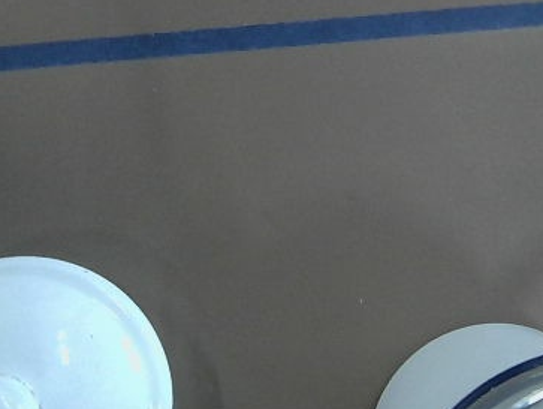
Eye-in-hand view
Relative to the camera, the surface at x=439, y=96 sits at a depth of 10 in.
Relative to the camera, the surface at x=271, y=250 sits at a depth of 11 in.
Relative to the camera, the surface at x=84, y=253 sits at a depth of 11 in.
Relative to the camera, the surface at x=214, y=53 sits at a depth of 11 in.
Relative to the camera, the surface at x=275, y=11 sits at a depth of 11 in.
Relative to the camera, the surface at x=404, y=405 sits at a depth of 9 in.
